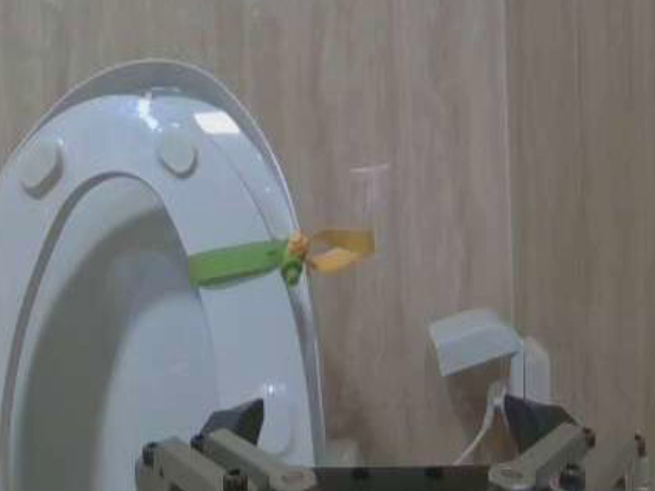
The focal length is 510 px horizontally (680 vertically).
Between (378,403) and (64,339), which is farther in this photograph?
(378,403)

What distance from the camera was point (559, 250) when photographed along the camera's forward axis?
640 mm

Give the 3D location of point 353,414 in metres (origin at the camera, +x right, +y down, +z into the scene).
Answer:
(0.040, 0.186, 0.733)

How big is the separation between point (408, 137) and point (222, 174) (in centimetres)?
35.9

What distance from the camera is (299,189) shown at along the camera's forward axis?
0.75 meters

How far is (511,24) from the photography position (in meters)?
0.73

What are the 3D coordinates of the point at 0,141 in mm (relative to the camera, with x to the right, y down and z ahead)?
(-487, -116, 787)

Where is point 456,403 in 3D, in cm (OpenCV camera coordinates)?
(19.0, 17.4, 72.2)

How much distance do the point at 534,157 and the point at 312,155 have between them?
32.6 centimetres

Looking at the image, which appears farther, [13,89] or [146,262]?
[13,89]

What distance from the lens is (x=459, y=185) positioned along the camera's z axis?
2.413 feet

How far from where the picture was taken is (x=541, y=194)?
0.69 m

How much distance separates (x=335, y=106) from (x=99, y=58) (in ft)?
1.17

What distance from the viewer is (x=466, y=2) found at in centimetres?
74.7

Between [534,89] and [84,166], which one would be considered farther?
[534,89]

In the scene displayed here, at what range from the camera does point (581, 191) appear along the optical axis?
59.3cm

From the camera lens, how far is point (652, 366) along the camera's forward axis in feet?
1.48

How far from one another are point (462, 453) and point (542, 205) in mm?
297

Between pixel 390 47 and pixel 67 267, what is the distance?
488mm

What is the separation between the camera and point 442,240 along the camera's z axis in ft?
2.41

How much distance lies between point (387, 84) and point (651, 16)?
36.8 centimetres
